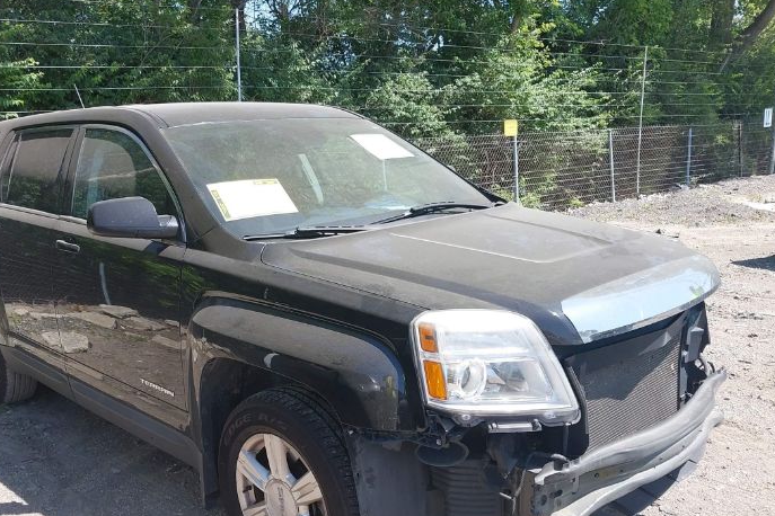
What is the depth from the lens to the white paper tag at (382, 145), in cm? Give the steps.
Opposite edges: (350, 136), (414, 156)
True size parallel to the image plane ≈ 36.7 cm
Size in the image = √((414 − 350)² + (156 − 136)²) = 67 px
Focal length ≈ 790 px
Distance from the camera = focal length × true size / size in the image = 790 × 36.7 / 67 = 432.7 cm
